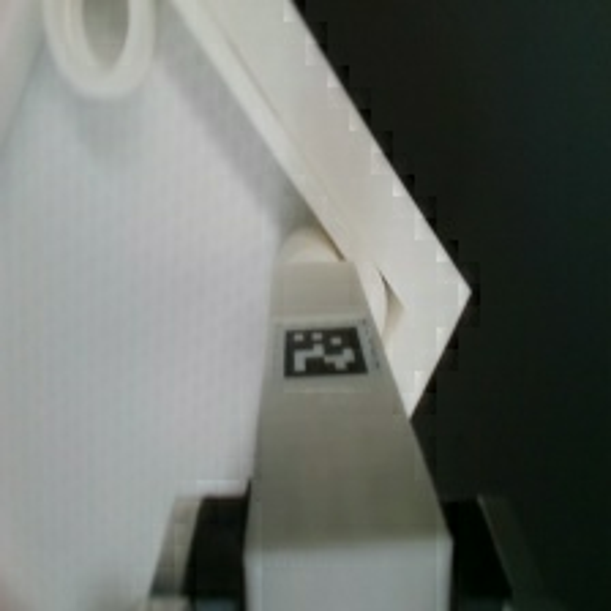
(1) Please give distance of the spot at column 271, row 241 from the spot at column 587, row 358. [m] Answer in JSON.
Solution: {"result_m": 0.165}
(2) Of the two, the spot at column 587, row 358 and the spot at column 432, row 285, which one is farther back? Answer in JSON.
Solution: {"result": "spot at column 587, row 358"}
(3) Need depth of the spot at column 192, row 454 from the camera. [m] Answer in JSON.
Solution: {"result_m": 0.209}
